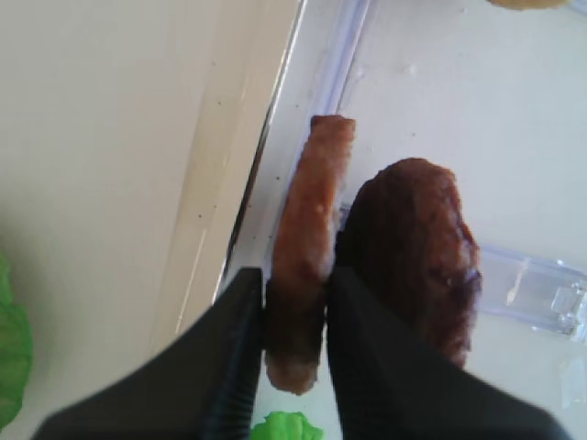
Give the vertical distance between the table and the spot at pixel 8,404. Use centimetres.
Around 2.0 centimeters.
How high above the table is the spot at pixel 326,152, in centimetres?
Around 7.8 centimeters.
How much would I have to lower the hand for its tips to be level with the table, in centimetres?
Around 7.9 centimeters.
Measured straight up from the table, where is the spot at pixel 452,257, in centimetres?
Around 9.1 centimeters.
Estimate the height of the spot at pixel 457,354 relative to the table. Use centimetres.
Around 9.6 centimeters.
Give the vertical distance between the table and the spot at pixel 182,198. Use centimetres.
Around 0.0 centimeters.
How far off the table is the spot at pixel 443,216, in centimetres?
Around 8.1 centimeters.
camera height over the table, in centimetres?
Around 19.3 centimeters.
